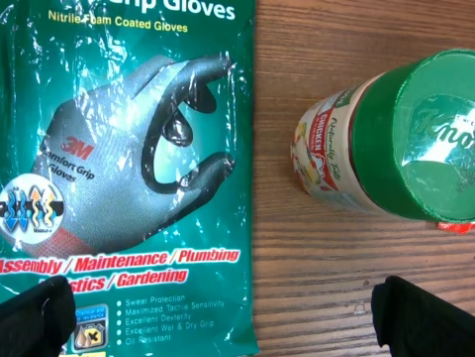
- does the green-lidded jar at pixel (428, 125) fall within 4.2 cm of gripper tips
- No.
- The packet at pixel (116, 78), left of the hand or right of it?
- Looks like left.
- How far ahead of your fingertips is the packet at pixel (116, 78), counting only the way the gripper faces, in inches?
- 3.5 in from the fingertips.
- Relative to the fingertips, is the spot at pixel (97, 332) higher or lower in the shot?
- The spot at pixel (97, 332) is lower in the shot.
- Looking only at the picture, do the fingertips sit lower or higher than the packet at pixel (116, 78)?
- The fingertips are lower in the picture.
